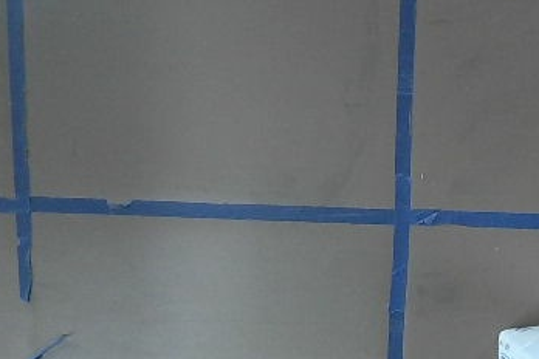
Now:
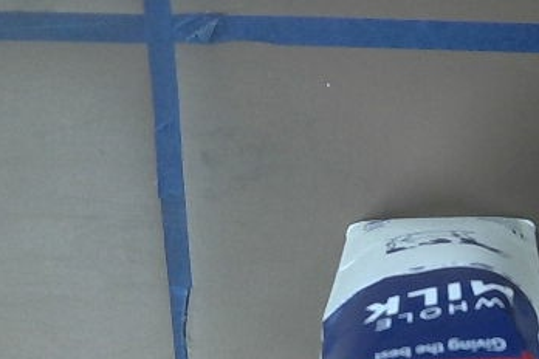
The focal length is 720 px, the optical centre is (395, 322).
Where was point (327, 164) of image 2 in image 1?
[493, 294]
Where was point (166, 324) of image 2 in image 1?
out of view
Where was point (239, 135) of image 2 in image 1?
[441, 277]
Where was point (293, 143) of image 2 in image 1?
[473, 281]
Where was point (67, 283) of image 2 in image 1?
out of view
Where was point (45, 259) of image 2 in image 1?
[311, 351]
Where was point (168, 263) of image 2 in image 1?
[388, 355]
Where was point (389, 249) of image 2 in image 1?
out of view
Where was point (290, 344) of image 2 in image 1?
out of view
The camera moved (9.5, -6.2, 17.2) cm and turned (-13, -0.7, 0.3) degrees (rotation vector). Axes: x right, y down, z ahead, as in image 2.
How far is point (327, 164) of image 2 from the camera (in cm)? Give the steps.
In image 1: (493, 294)
Lens distortion: small
Without the rotation = (493, 294) rotated by (13, 0.7, -0.3) degrees = (505, 125)
Parallax in x = 505 - 327 = 178 px
Pixels from centre = 505 - 395 = 110 px
Depth = (focal length × move right - pixels from centre × move ahead) / parallax = (720 × 9.5 - 110 × 17.2) / 178 = (6840 - 1892) / 178 = 4948 / 178 = 27.8 cm
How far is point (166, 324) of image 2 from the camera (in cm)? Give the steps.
In image 1: out of view, so can't triangulate
Depth ≈ 31.1 cm
